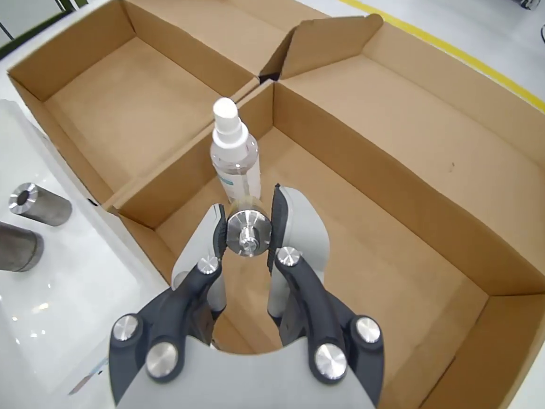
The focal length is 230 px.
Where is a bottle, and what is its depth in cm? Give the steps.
Position in the image: (233, 149)
Edge pixels: (210, 151), (258, 148)
Span in pixels = sqrt((258 - 210)**2 + (151 - 148)**2) = 48 px
Actual span ~ 3.7 cm
Depth = focal length * actual span / span in pixels = 230 * 3.7 / 48 = 17.7 cm
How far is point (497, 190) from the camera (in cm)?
20.1
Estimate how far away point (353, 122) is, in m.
0.219
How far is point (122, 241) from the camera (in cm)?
16.2
